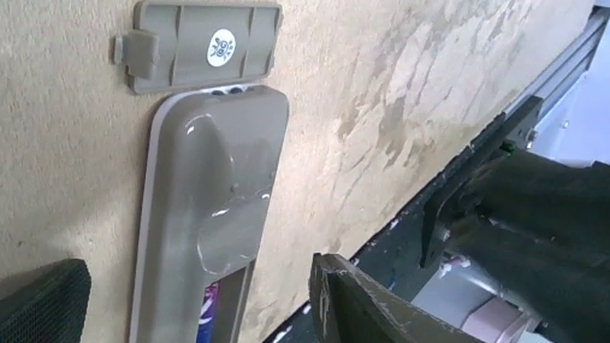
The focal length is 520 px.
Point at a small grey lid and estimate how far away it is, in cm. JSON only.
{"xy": [197, 43], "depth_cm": 14.5}
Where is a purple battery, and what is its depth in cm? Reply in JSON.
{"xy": [205, 326], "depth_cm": 17.6}
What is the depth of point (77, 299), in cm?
13.8
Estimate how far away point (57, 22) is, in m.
0.11
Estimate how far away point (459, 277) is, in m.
0.56
